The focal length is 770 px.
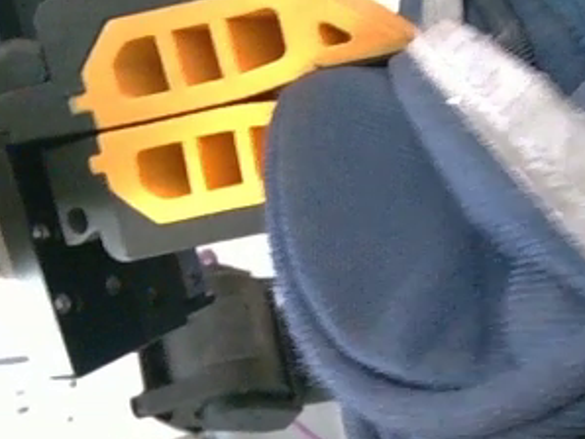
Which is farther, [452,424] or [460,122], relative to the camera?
[460,122]

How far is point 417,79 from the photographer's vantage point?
0.390 ft

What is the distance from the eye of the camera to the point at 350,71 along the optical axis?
128mm

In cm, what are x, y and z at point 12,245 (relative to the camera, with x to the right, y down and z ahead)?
(-5.4, 0.6, 16.2)

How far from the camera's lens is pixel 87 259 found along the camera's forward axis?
17.0 centimetres

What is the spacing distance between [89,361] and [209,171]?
0.180 ft

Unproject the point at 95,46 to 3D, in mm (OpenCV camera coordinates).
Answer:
(-33, -30, 144)

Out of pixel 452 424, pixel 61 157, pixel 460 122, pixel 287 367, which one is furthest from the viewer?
pixel 287 367

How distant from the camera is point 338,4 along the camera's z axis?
133mm

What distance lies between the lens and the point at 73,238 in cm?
16.0

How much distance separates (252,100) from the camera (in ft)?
0.459

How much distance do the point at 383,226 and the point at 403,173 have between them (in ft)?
0.037

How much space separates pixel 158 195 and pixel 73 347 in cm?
4.2

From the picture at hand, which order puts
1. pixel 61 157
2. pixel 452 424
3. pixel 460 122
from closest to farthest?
1. pixel 452 424
2. pixel 460 122
3. pixel 61 157

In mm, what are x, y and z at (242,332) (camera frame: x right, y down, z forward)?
(-25, 59, 408)

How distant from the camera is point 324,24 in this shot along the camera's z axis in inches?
5.27

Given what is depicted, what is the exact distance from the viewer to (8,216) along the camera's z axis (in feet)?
0.524

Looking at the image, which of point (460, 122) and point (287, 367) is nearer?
point (460, 122)

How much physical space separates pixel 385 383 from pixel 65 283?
3.71 inches

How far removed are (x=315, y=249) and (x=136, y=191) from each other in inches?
2.46

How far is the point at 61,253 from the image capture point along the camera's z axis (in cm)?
16.4

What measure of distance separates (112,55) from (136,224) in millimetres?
30
